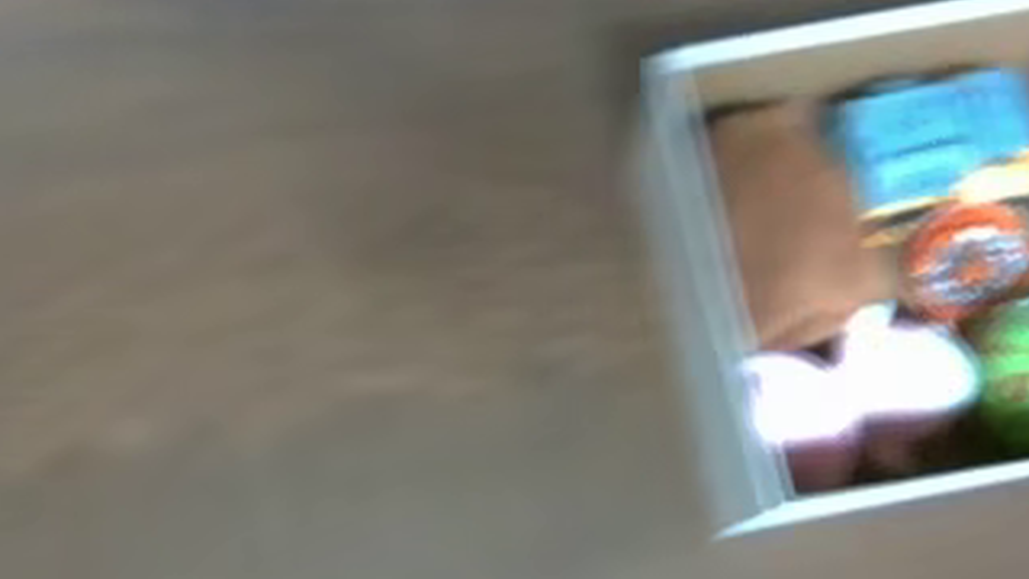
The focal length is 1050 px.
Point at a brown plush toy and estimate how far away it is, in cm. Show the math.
Location: (815, 278)
Endpoints: (773, 103), (831, 337)
Apparent size = sqrt((831 - 773)^2 + (337 - 103)^2) = 241 px
Physical size: about 10.1 cm
Depth = focal length * physical size / apparent size = 1050 * 10.1 / 241 = 44.0 cm
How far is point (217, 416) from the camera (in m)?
0.493
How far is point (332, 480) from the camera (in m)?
0.483
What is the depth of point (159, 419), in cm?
49.3
